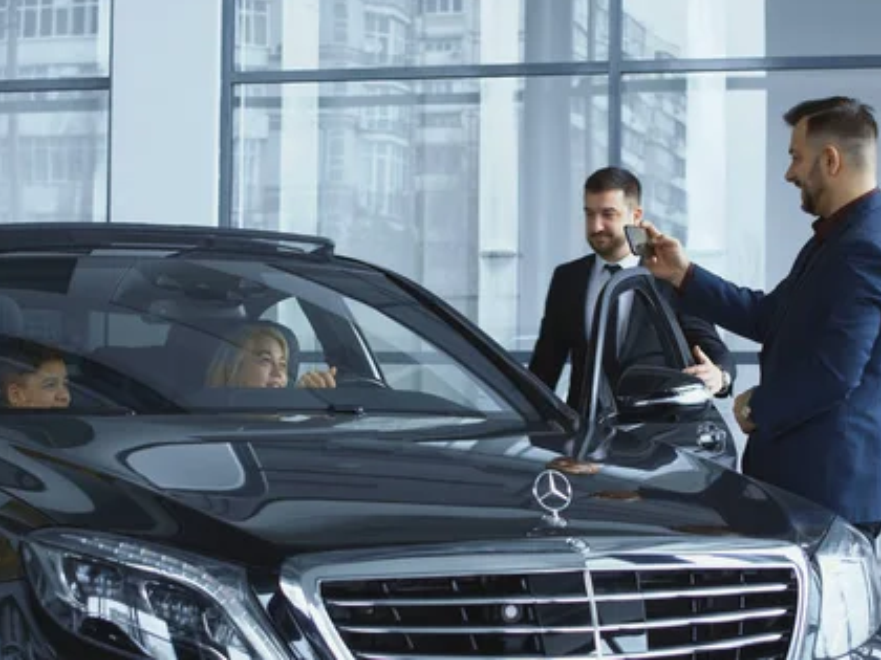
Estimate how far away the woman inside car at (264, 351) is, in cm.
487.5
